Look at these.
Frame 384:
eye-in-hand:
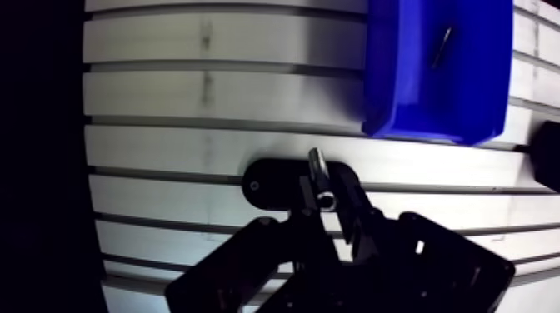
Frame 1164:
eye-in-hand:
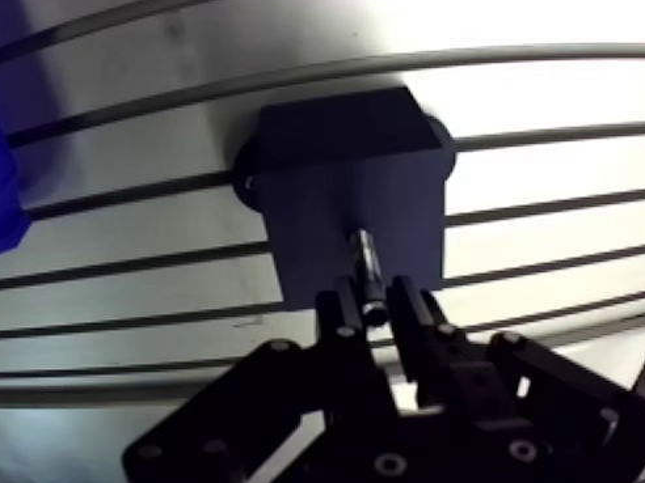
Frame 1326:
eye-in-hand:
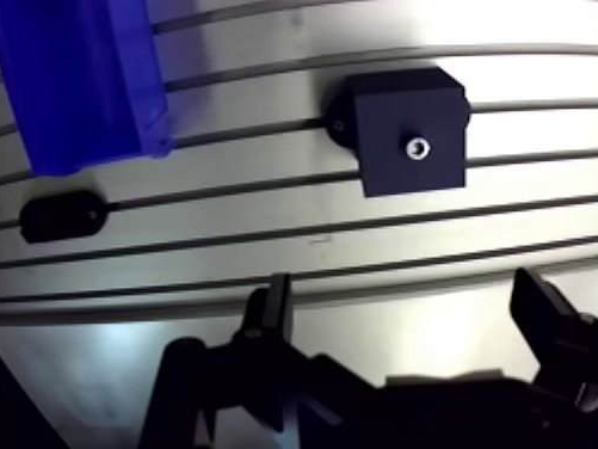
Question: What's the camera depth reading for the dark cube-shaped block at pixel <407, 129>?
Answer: around 0.293 m

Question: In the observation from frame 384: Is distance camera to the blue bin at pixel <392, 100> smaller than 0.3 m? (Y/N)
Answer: Y

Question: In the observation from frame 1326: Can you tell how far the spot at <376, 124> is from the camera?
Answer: around 0.292 m

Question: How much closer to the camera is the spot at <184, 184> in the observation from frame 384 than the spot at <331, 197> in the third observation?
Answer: 0.114 m

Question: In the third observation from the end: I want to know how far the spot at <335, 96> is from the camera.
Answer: around 0.264 m

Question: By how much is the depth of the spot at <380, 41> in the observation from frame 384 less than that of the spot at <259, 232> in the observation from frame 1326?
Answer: 0.213 m

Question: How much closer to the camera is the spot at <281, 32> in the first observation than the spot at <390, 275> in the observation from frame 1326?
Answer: 0.191 m

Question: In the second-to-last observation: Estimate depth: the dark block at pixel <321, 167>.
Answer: around 0.189 m

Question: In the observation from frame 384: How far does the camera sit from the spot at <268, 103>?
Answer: around 0.266 m

